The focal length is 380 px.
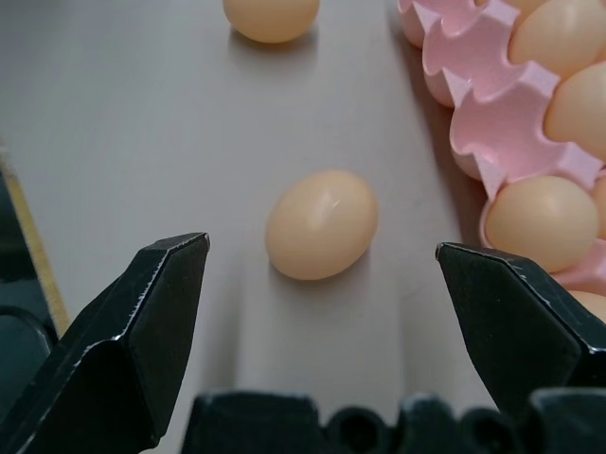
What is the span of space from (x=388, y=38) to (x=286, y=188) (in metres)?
0.126

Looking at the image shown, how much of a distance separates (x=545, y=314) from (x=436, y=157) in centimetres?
14.8

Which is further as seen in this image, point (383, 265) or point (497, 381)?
point (383, 265)

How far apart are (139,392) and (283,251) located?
0.273 ft

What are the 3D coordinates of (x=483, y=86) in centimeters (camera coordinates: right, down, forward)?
(9.6, -7.3, 19.3)

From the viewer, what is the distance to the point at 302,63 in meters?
0.208

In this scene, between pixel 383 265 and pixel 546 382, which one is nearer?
pixel 546 382

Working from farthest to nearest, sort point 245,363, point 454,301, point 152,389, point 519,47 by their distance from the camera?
1. point 519,47
2. point 245,363
3. point 454,301
4. point 152,389

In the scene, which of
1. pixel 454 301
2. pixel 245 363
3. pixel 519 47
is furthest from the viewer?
pixel 519 47

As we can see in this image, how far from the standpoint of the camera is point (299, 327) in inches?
5.97

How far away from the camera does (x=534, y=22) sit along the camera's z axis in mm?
189

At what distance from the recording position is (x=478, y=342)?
84mm

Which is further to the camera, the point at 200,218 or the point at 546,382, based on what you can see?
the point at 200,218

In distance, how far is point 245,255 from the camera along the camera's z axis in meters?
0.160

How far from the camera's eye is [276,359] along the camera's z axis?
0.482ft

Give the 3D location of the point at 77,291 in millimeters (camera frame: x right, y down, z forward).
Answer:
(-89, 26, 148)

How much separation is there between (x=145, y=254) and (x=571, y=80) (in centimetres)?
20.1

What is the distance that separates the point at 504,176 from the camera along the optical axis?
156 millimetres

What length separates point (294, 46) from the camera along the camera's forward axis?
0.693 feet

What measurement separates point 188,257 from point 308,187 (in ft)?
0.216

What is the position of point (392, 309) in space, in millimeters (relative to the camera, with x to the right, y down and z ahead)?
(39, 35, 156)

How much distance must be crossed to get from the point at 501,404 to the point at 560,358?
0.068 ft

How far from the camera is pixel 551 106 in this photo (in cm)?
17.5
